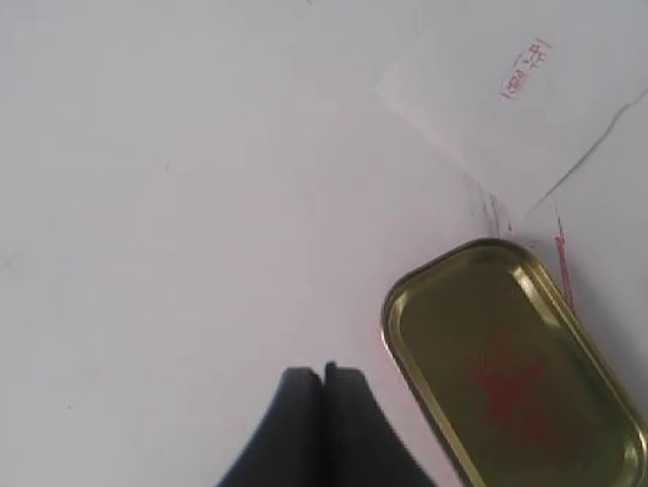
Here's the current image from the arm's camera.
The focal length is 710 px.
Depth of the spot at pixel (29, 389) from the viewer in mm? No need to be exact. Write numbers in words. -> Three hundred thirty-two millimetres
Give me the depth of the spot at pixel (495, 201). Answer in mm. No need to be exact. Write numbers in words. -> Three hundred sixty millimetres
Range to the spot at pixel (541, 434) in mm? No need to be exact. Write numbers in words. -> Three hundred twenty-six millimetres
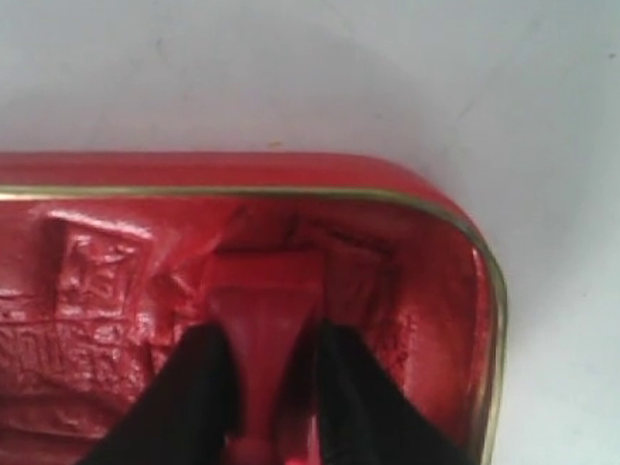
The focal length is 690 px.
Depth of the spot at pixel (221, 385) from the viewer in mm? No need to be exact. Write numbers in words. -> Ninety-six millimetres
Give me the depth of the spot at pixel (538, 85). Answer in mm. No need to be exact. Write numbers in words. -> One hundred twenty-eight millimetres
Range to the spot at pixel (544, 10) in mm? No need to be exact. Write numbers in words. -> One hundred twenty-three millimetres
